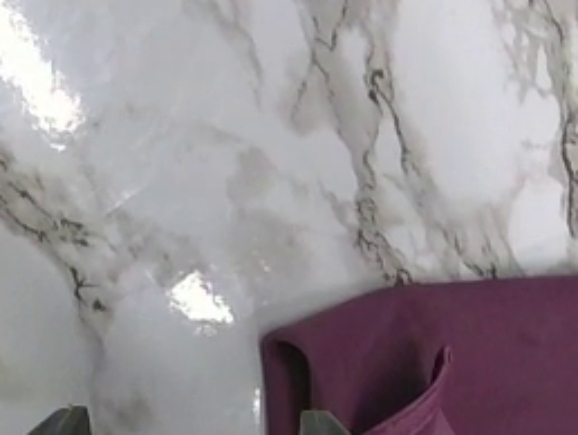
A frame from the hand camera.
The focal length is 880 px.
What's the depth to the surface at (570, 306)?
About 11.4 in from the camera.
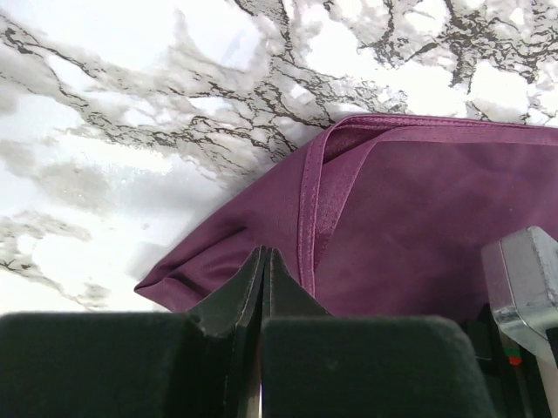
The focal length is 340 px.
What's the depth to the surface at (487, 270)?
About 5.5 in from the camera.
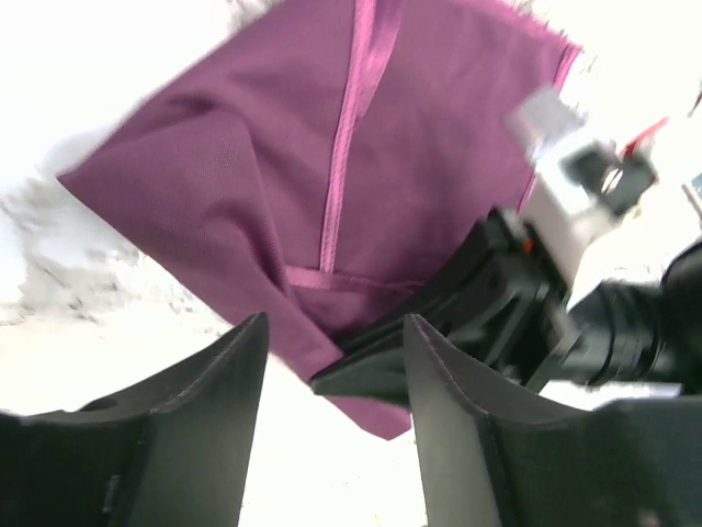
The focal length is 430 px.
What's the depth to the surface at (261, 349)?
About 5.1 in from the camera.
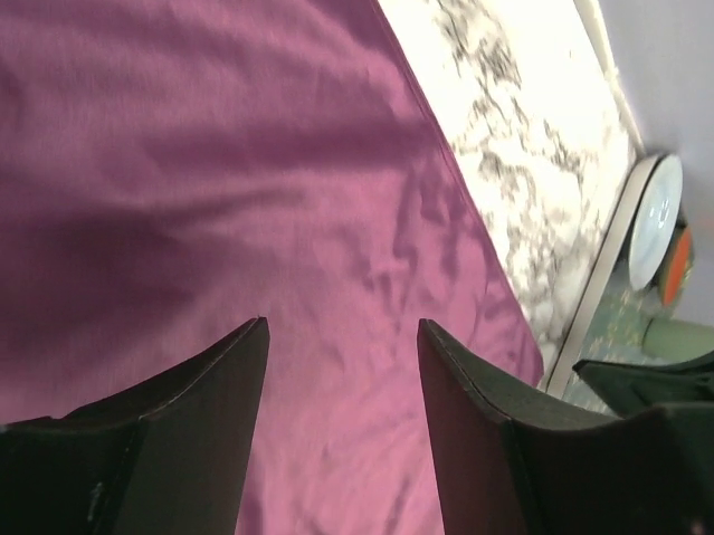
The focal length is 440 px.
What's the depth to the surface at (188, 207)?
About 5.9 in from the camera.
